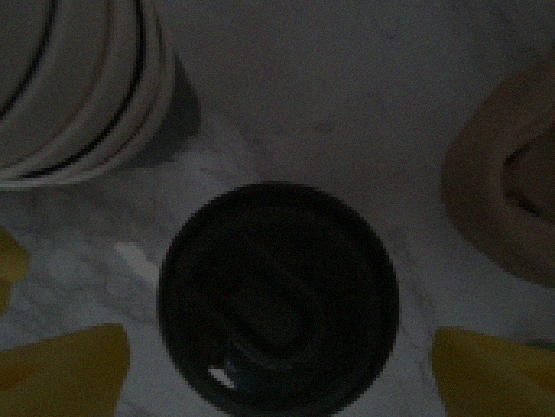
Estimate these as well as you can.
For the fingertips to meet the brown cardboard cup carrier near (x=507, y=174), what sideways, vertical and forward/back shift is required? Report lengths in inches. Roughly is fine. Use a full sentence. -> I can touch the brown cardboard cup carrier near (x=507, y=174) with my fingertips by moving 5 inches to the right, 1 inch up and 4 inches forward.
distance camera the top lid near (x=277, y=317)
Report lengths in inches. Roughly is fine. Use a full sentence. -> The top lid near (x=277, y=317) has a depth from the camera of 4 inches.
